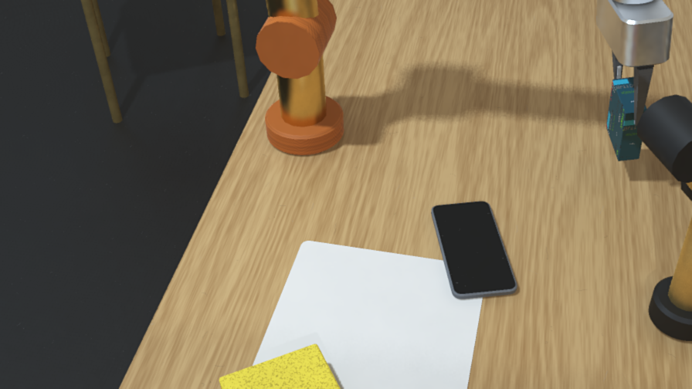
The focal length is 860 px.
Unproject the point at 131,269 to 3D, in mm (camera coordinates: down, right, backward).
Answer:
(181, -514, -2075)

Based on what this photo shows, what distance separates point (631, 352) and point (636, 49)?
33.8cm

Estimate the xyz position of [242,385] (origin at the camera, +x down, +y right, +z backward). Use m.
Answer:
(0.194, -0.105, -0.879)

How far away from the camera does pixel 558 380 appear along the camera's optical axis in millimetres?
911

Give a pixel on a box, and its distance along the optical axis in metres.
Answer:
(623, 120), 1.070 metres

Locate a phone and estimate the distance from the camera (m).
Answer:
[473, 250], 1.047 m

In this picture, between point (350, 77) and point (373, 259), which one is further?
point (350, 77)

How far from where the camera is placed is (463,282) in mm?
1009

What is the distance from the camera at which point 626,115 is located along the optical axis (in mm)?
1060

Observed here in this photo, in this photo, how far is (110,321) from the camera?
195.5 centimetres

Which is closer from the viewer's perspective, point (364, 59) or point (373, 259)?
point (373, 259)

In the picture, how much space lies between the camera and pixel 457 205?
110.9cm

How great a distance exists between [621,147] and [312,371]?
0.502m

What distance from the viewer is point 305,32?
108.4cm

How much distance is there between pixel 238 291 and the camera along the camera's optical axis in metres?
1.023

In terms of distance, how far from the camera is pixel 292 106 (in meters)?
1.185

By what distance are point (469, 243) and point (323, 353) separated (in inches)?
9.28

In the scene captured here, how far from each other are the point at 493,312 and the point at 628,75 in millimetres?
544

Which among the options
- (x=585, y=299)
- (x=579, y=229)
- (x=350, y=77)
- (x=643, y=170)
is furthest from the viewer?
(x=350, y=77)
